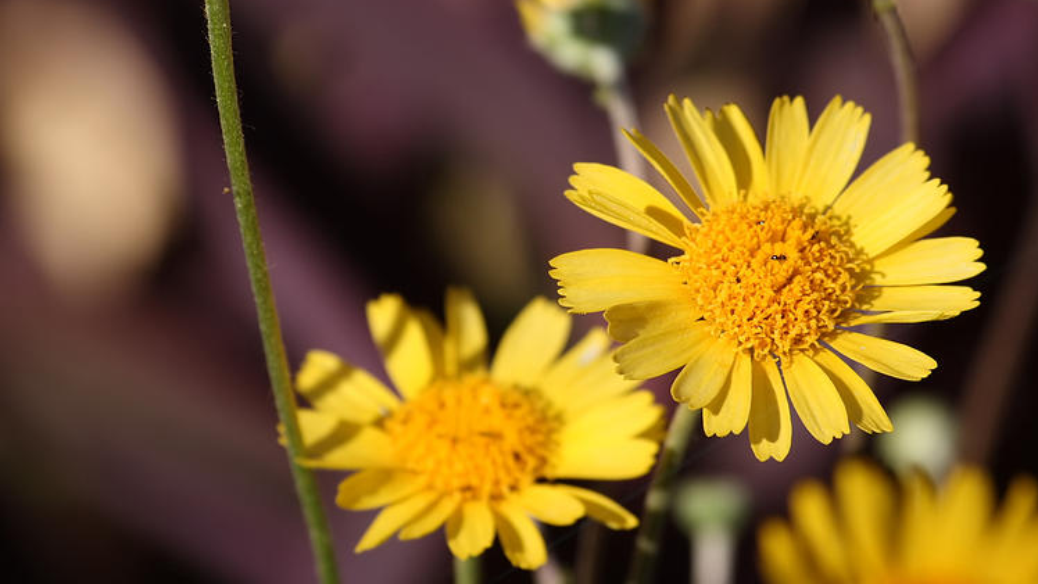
Query: What distance separates the flower disc floret at (x=772, y=275) from the camera, in mm? No need to be exact. Tell me briefly.
Result: Close to 141 mm.
Query: Compared with the flower stalk at (x=894, y=42), is the thin stem at (x=1030, y=240) closer to the camera? Yes or no?
Result: no
Query: What distance is the yellow flower in foreground at (x=772, y=268) from the camera at, in mm? No need to be exact. Tell me briefly.
Result: 142 mm, roughly.
Query: How far into the scene is the point at (x=831, y=235), counting from the camera, in mm? No need to be exact. Tell me briefly.
Result: Somewhere near 144 mm.
Query: Estimate the camera's range to the point at (x=908, y=190). I need it in mm. No need to be exact. Tell me briefly.
Result: Maybe 141 mm.
